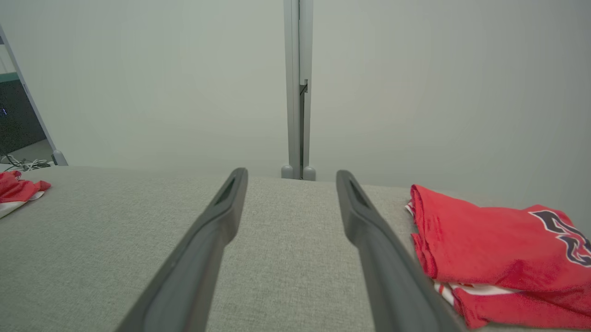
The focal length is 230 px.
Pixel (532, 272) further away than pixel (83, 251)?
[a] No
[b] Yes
a
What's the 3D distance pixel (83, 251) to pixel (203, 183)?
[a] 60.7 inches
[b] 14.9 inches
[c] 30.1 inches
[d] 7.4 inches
d
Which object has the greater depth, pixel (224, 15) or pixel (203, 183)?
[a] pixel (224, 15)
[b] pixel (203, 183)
a
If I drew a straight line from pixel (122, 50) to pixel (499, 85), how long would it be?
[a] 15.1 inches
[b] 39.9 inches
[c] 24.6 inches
b
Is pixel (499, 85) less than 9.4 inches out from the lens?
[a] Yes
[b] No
b
